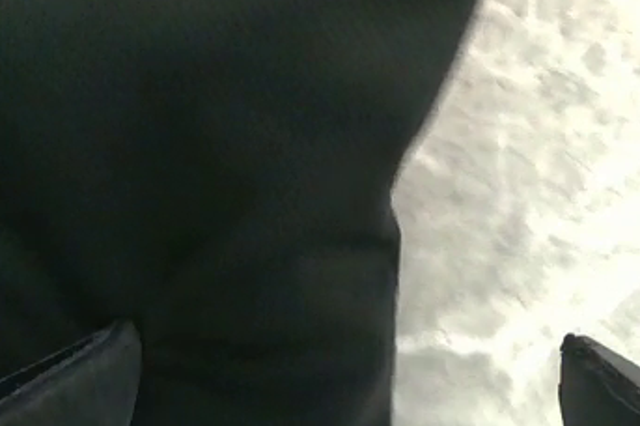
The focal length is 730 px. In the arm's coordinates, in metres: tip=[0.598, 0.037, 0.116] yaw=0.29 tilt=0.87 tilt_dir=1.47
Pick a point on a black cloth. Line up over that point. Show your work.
Black cloth: pixel (114, 58)
Going straight down, the gripper lands at: (315, 330)
Error right in the picture ≈ -0.042 m
Error up in the picture ≈ 0.058 m
Picture right, in the arm's axes = (cos(yaw), sin(yaw)) = (cos(0.29), sin(0.29)) = (0.958, 0.286)
Picture up, in the arm's axes = (-sin(yaw), cos(yaw)) = (-0.286, 0.958)
Move = error right * picture right + error up * picture up = -0.042 * (0.958, 0.286) + 0.058 * (-0.286, 0.958) = (-0.057, 0.044) m
Goal = tip + move = (0.598, 0.037) + (-0.057, 0.044) = (0.541, 0.081) m
Distance to move = sqrt((-0.057)^2 + 0.044^2) = 0.072 m
Lined up before the move (within 0.02 m)? 0.072 >= 0.02, so no
